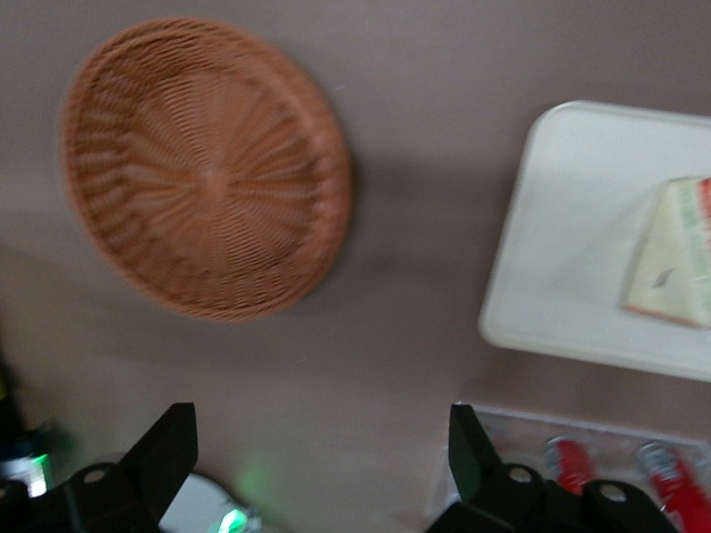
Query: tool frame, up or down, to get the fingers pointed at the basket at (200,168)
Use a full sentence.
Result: In the end effector's frame, pointing straight at the basket at (200,168) requires the gripper to move up.
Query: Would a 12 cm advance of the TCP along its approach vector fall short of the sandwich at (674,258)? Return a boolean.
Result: True
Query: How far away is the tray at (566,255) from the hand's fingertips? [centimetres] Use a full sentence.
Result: The distance separating the tray at (566,255) from the fingertips is 37.8 cm.
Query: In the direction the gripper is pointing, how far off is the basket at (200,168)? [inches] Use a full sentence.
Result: In the pointing direction, the distance still to close between the jaws and the basket at (200,168) is 12.4 in.
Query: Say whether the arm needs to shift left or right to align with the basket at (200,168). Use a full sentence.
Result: To reach the basket at (200,168), the hand has to go left.
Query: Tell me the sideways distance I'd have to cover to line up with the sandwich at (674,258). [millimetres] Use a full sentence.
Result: In the left-right direction, the sandwich at (674,258) is displaced from the claw by 340 mm to the right.
